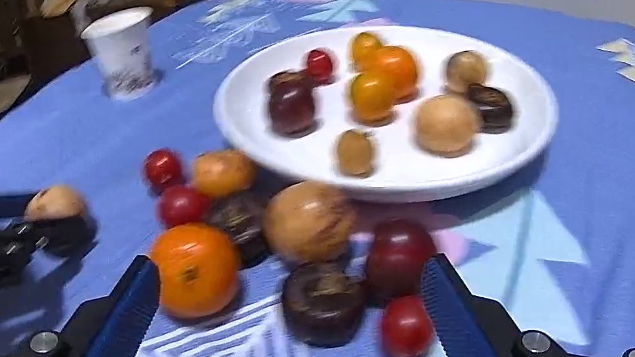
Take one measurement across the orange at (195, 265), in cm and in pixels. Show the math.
True size: about 4.4 cm
Edge pixels: (185, 224), (208, 315)
Apparent size = sqrt((208 - 185)^2 + (315 - 224)^2) = 94 px
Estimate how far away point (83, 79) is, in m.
0.466
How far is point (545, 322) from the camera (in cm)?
15.5
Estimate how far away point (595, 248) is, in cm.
18.3
